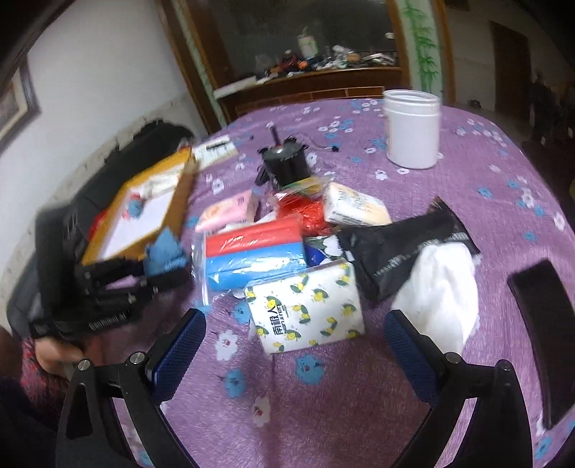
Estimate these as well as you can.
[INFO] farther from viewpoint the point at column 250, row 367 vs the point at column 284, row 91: the point at column 284, row 91
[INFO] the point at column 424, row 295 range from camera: 14 cm
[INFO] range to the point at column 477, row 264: 15 cm
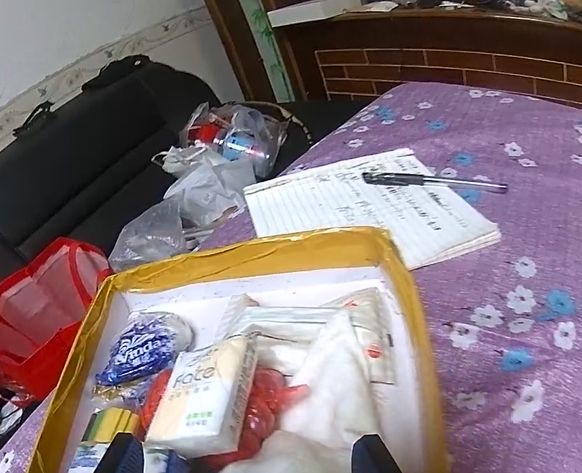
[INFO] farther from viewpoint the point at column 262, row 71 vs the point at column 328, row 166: the point at column 262, row 71
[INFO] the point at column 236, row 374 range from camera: 19 cm
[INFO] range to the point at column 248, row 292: 29 cm
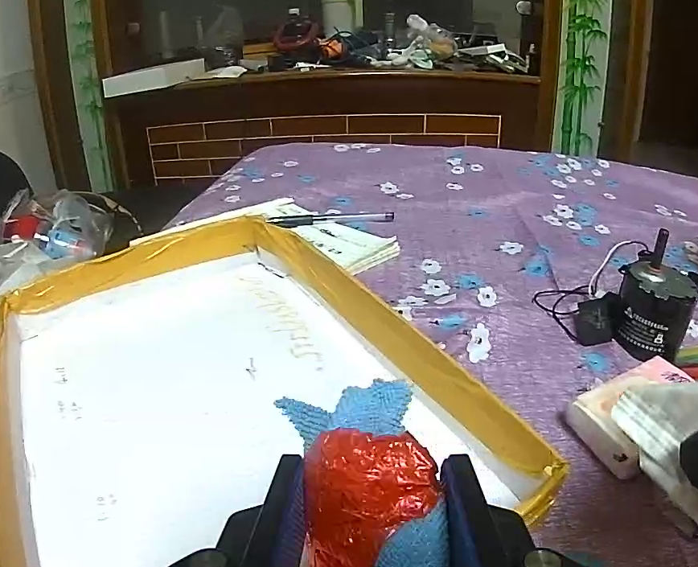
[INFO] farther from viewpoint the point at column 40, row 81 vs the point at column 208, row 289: the point at column 40, row 81
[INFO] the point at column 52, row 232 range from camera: 97 cm
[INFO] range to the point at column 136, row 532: 20 cm
